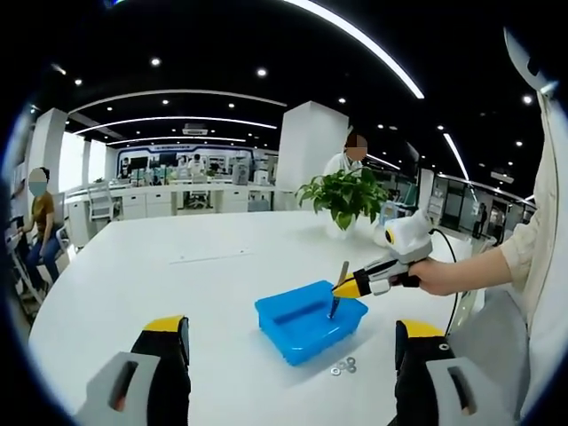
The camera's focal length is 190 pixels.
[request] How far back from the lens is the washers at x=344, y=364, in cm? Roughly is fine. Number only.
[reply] 23
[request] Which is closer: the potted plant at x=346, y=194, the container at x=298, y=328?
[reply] container
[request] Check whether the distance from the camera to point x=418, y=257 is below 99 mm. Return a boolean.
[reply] False
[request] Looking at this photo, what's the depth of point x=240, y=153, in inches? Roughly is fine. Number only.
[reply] 205
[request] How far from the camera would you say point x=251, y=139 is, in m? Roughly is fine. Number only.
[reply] 5.13
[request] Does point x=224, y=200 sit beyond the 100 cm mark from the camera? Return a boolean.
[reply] True
